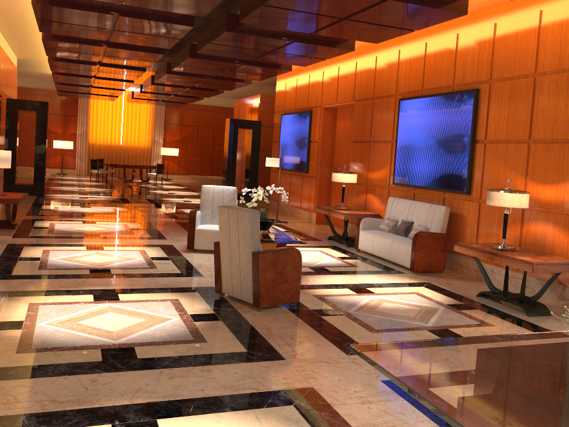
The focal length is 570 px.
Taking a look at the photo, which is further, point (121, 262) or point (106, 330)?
point (121, 262)

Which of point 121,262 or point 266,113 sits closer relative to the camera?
point 121,262

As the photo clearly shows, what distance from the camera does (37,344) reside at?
4264 millimetres

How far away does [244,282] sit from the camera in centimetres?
559

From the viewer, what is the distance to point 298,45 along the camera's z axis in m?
9.14

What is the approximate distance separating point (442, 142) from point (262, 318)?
4.51 meters

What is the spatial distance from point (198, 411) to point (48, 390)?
3.05 ft

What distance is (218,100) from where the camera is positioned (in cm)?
2846

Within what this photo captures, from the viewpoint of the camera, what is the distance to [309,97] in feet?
44.0

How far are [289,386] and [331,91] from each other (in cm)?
930

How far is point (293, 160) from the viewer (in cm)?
1410

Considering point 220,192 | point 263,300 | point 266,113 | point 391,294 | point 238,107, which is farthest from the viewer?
point 238,107

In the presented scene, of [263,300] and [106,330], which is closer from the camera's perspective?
[106,330]

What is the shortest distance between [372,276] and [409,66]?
3.84 metres

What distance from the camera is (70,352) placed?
163 inches

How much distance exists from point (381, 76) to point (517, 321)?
5.77m

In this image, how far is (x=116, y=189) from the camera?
19.5 metres

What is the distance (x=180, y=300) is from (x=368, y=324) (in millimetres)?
1853

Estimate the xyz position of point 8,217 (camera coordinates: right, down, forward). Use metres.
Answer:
(-4.44, 0.06, 9.36)

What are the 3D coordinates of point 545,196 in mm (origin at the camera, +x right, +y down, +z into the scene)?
(3036, -192, 6615)

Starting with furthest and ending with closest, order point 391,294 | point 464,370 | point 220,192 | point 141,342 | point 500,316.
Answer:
point 220,192 → point 391,294 → point 500,316 → point 141,342 → point 464,370

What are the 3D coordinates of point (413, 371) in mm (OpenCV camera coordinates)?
(465, 568, 2081)

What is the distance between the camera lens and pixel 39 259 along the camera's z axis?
7284 millimetres
